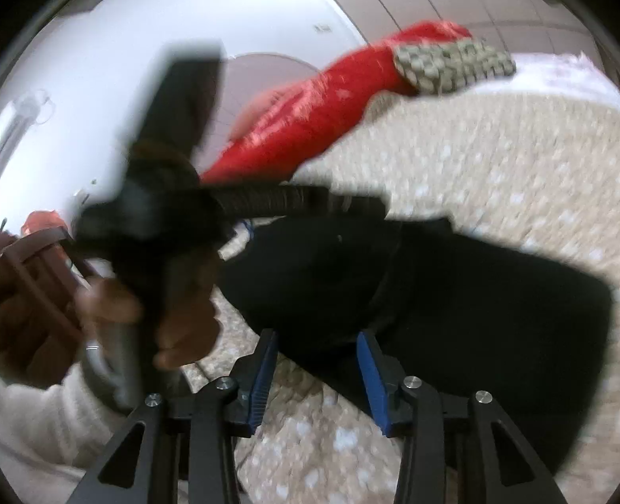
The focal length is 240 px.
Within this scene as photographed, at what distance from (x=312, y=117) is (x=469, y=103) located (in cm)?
37.5

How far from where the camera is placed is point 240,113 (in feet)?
3.485

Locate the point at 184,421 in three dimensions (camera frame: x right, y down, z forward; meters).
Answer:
(-0.041, 0.053, 0.057)

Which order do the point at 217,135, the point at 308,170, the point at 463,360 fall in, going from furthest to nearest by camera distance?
the point at 217,135
the point at 308,170
the point at 463,360

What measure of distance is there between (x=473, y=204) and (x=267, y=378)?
0.229 meters

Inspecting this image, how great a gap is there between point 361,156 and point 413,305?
34.8 cm

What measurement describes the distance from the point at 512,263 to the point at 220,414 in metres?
0.190

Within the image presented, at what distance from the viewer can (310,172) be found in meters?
0.502

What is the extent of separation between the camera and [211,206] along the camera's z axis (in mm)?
79

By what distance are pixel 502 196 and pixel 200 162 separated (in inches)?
57.55

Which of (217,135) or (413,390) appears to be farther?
(217,135)

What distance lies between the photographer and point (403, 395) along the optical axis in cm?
6.8

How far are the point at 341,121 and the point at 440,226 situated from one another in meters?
0.479

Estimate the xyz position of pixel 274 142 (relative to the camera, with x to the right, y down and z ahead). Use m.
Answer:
(-0.085, -0.264, 0.544)

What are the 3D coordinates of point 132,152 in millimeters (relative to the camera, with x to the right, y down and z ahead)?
(-74, -44, 77)

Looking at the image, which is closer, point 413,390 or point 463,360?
point 413,390

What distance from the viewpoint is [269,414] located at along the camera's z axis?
0.538 feet

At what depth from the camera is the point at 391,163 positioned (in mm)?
346

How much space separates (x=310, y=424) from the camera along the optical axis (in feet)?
0.461

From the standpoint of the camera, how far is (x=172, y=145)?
90mm

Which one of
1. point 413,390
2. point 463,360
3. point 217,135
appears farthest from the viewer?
point 217,135

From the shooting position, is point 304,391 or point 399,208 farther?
point 399,208

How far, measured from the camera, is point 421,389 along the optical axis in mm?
67
